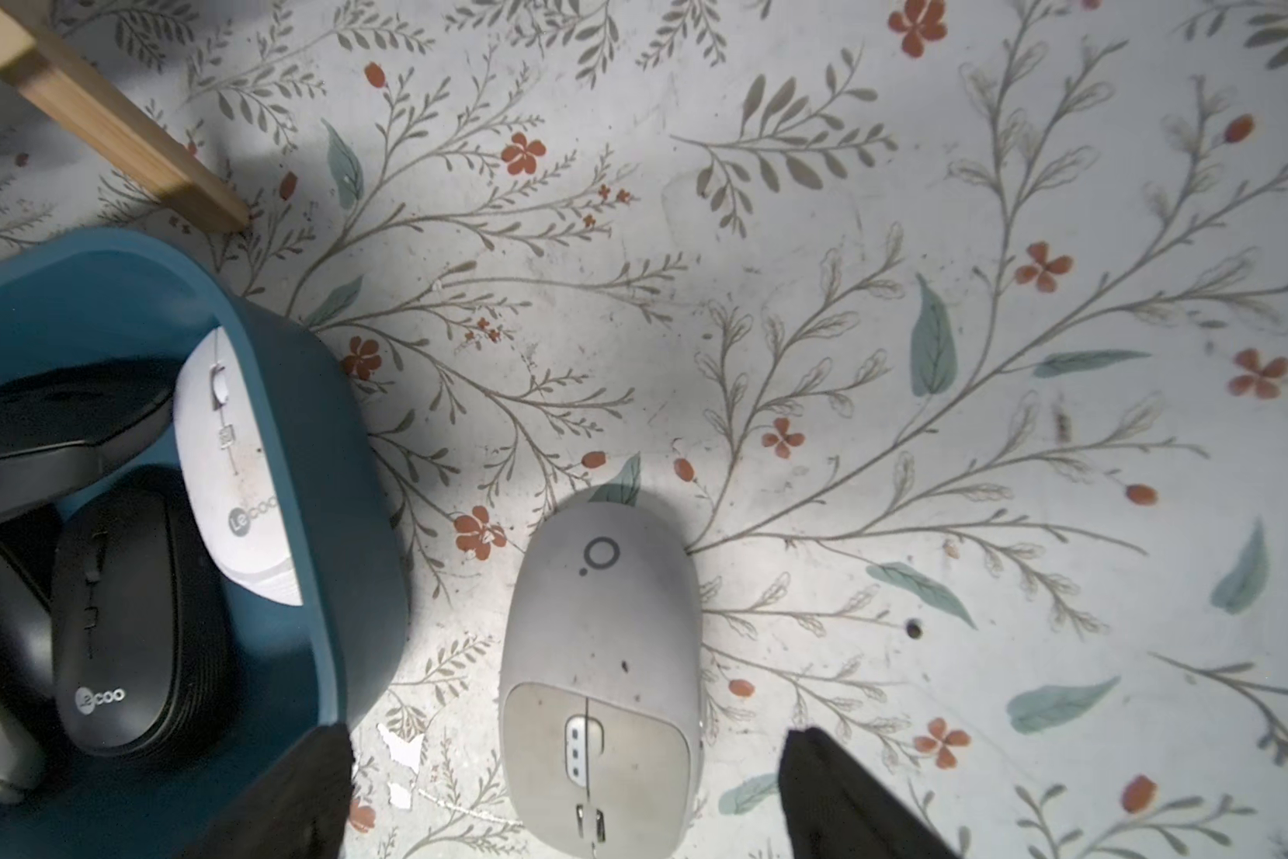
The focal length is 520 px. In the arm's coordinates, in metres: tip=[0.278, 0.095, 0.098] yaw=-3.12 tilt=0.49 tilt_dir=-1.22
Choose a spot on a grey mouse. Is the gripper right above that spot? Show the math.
Grey mouse: pixel (603, 693)
Where the gripper would land: (609, 649)
Gap right in the image ≈ -0.001 m
Gap up in the image ≈ -0.011 m
Image right, in the arm's axes = (cos(yaw), sin(yaw)) = (cos(-3.12), sin(-3.12)) = (-1.000, -0.022)
Image up, in the arm's axes = (-sin(yaw), cos(yaw)) = (0.022, -1.000)
Move = gap right × image right + gap up × image up = -0.001 × (-1.000, -0.022) + (-0.011) × (0.022, -1.000) = (0.001, 0.011) m
Target = tip + move = (0.278, 0.095) + (0.001, 0.011) = (0.279, 0.106) m
Distance to move = √(0.001² + 0.011²) = 0.011 m
Lined up (within 0.02 m)? 0.011 < 0.02, so yes
